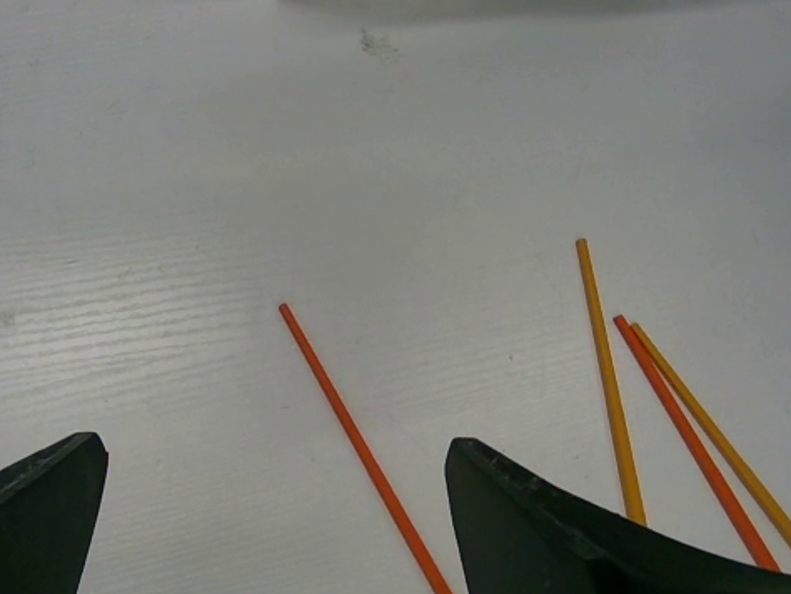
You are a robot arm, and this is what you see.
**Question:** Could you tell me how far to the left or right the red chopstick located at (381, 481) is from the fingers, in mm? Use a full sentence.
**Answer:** The lateral offset of the red chopstick located at (381, 481) from the gripper fingertips is 42 mm right.

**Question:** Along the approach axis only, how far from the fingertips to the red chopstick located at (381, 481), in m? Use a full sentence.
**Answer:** The along-axis distance from the fingertips to the red chopstick located at (381, 481) works out to 0.067 m.

